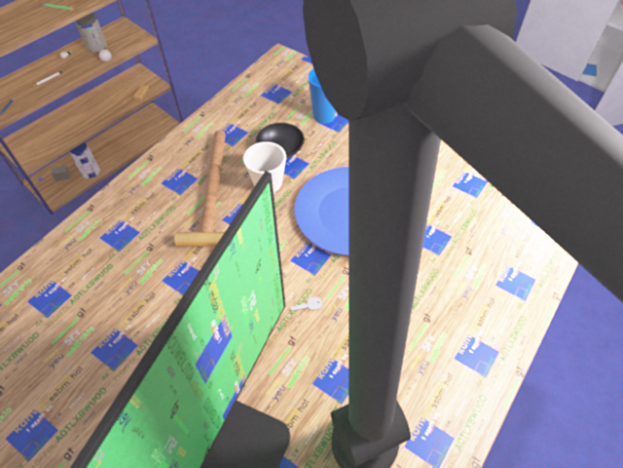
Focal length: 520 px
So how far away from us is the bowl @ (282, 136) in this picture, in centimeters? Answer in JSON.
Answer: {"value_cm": 116.1}
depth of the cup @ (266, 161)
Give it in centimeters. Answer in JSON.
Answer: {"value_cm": 108.2}
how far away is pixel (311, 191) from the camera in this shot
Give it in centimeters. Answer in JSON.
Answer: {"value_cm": 106.0}
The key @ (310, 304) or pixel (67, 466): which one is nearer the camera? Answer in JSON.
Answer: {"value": "pixel (67, 466)"}
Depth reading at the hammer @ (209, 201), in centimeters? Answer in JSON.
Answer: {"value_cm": 103.1}
